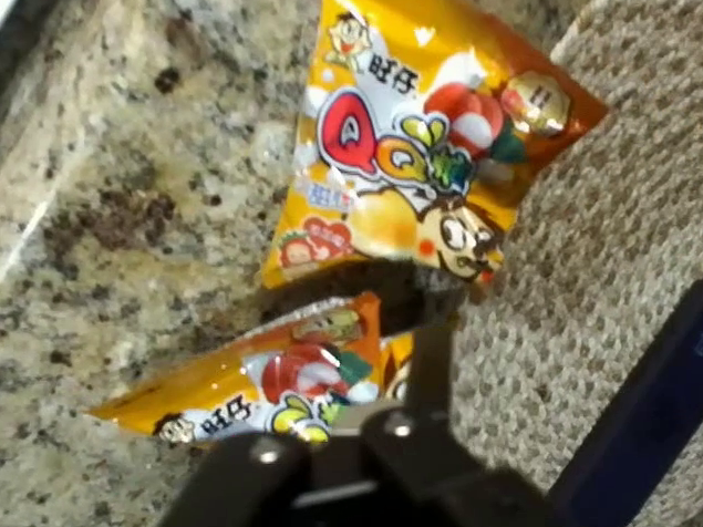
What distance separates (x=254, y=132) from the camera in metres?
0.260

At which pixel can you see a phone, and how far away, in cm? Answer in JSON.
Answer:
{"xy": [657, 421], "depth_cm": 42.9}

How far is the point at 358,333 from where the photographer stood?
0.306 m

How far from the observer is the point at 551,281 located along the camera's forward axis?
35.5 cm

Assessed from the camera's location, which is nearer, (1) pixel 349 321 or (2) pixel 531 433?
(1) pixel 349 321

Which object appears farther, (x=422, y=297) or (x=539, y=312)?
(x=539, y=312)

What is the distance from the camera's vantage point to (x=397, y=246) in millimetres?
294

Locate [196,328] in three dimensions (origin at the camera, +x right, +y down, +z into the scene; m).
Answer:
(-0.051, 0.022, 0.283)

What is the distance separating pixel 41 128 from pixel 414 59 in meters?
0.115

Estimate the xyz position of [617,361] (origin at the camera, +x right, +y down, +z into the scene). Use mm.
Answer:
(137, 51, 404)

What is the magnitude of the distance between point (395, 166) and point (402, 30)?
1.82 inches

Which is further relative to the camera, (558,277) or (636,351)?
(636,351)

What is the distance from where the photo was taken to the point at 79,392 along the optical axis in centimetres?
27.4

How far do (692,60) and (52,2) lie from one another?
0.822 ft

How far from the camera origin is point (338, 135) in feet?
0.894

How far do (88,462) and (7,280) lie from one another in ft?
0.242

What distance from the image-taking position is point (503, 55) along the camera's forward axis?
28.2 centimetres

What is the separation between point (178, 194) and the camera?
0.259 metres
